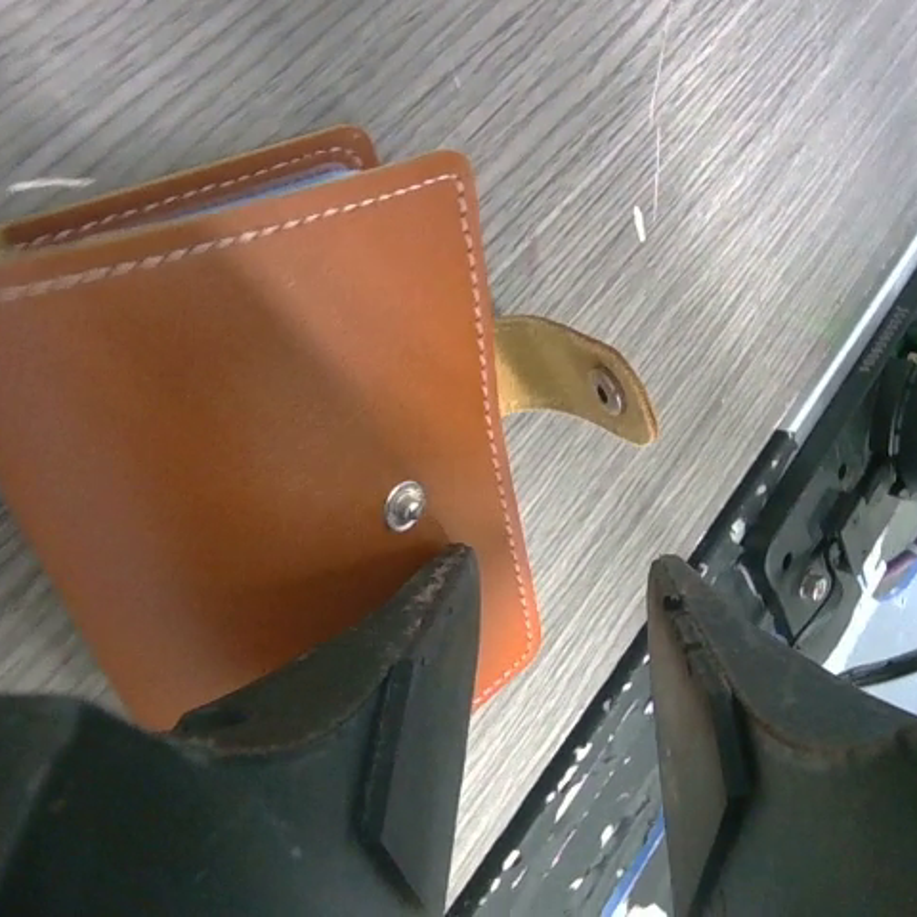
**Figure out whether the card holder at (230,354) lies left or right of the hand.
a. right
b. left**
b

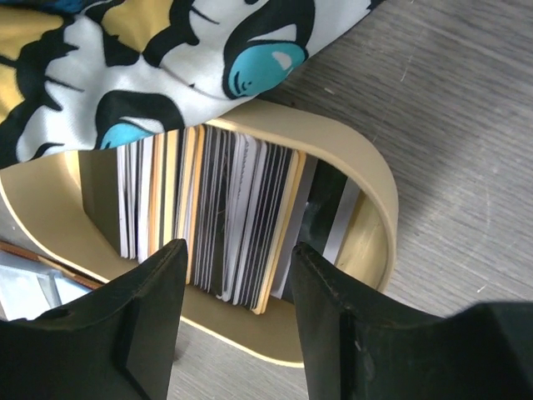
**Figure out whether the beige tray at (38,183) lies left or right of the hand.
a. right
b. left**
b

